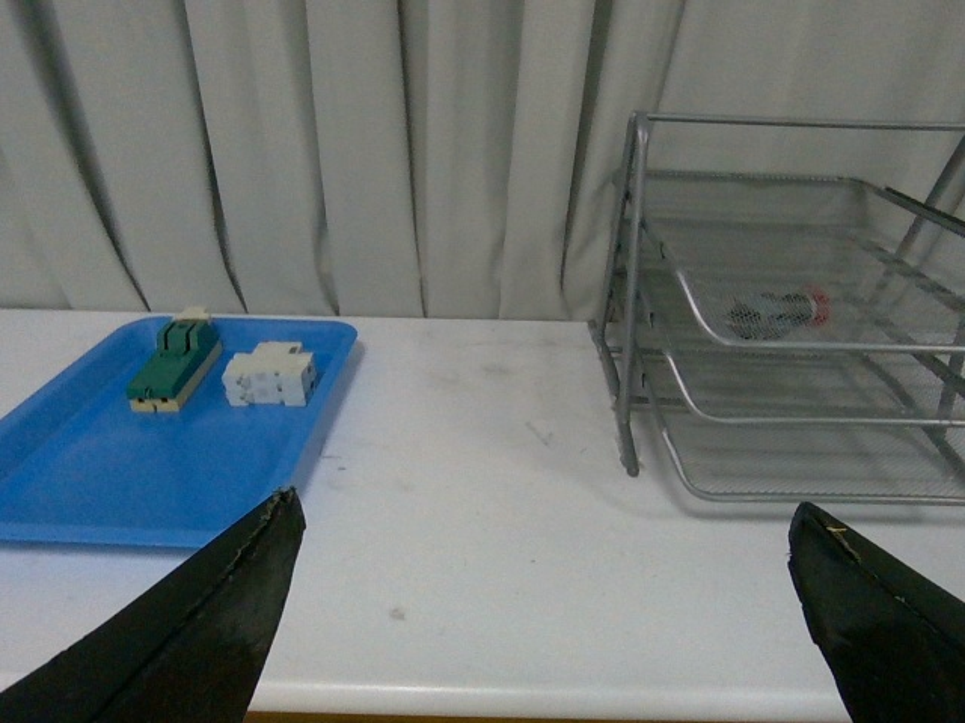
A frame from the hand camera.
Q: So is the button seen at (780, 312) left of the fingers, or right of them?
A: right
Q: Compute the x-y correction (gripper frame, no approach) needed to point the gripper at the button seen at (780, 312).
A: 19.7 centimetres right, then 10.2 centimetres down
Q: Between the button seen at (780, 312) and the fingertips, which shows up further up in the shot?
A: the button seen at (780, 312)
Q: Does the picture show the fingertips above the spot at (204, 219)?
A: no
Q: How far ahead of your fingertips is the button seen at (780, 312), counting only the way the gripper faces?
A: 29.9 centimetres
